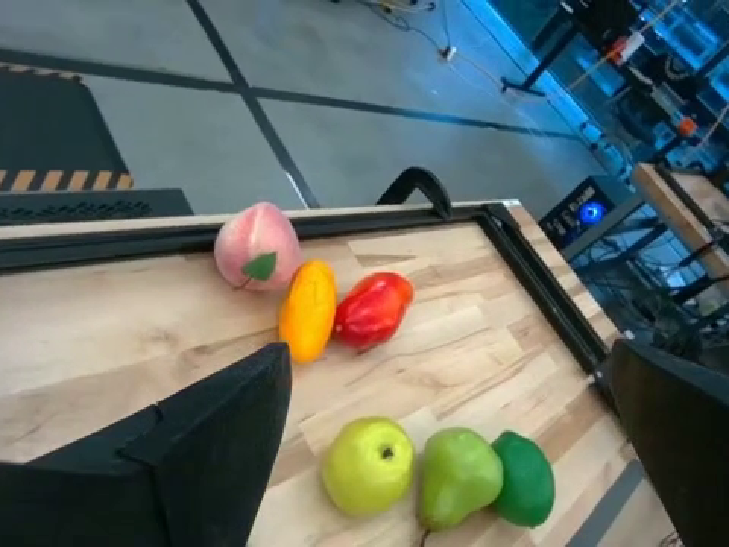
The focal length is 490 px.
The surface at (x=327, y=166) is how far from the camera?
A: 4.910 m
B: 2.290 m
B: 2.290 m

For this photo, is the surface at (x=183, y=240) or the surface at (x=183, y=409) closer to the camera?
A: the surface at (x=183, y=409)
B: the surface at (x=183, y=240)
A: the surface at (x=183, y=409)

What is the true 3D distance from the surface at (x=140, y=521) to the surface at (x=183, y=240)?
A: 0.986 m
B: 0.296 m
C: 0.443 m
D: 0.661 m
C: 0.443 m

